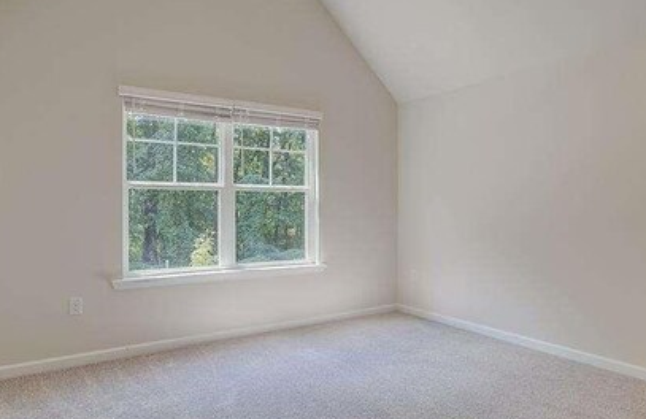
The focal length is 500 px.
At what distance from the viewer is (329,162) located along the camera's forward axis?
4.60 metres

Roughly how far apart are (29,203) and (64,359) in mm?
1055

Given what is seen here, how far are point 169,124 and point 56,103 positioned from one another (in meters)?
0.79

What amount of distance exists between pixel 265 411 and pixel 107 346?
1.45 m

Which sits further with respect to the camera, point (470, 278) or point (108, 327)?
point (470, 278)

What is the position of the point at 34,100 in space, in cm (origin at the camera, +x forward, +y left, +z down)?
(320, 187, -70)

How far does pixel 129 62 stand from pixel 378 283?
2.98 metres

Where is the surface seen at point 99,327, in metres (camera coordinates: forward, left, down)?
(3.45, 1.56, 0.82)

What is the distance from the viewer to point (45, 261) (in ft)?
10.7

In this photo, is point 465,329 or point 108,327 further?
point 465,329

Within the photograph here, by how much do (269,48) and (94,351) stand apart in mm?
2706

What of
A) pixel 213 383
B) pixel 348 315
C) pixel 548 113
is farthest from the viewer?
pixel 348 315

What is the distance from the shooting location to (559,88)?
3669mm

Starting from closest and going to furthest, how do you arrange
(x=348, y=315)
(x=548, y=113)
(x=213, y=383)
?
(x=213, y=383) < (x=548, y=113) < (x=348, y=315)

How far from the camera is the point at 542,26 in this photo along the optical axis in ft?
11.5

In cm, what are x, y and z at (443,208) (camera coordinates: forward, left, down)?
(461, -110, -1)

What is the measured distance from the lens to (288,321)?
14.3ft

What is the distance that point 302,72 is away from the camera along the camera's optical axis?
14.5 feet

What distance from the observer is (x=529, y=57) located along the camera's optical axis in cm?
379

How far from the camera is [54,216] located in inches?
129

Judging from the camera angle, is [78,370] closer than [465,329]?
Yes

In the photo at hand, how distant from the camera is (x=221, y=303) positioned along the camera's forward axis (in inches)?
157

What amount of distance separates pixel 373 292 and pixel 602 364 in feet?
6.79
